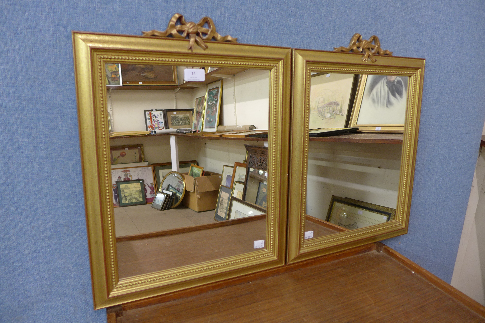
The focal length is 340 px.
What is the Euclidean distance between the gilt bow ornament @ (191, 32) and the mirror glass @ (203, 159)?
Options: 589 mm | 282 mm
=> 282 mm
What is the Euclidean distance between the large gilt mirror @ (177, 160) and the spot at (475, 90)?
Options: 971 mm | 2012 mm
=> 971 mm
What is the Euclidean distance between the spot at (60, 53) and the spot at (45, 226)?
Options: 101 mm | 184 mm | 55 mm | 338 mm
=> 338 mm
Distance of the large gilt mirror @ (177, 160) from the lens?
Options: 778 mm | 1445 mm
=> 778 mm
